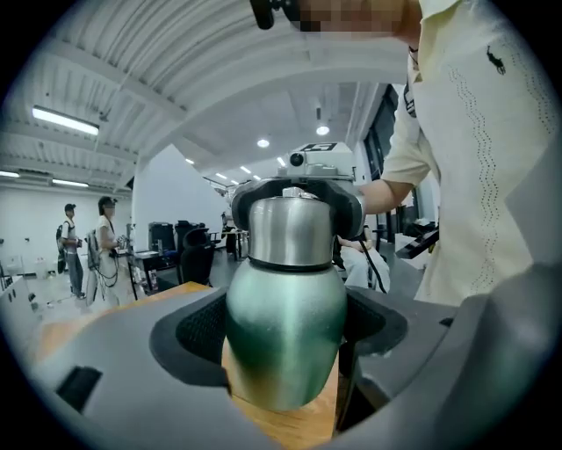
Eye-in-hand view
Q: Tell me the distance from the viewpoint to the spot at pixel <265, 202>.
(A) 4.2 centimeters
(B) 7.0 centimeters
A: B
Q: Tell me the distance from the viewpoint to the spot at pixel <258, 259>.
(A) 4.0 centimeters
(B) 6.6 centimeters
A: B
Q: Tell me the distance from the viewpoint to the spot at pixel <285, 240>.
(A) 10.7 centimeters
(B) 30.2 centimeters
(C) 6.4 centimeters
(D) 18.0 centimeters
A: C
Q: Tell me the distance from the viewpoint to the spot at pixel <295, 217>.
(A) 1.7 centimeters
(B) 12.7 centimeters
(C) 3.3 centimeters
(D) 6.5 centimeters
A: D
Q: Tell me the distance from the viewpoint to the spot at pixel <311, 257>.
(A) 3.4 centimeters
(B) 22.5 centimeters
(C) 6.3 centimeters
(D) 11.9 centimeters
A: C
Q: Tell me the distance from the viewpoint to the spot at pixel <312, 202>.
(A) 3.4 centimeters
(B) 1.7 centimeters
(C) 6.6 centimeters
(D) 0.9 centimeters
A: C
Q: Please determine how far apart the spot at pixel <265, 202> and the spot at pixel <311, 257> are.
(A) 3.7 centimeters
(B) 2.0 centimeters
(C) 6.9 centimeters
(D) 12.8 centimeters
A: A
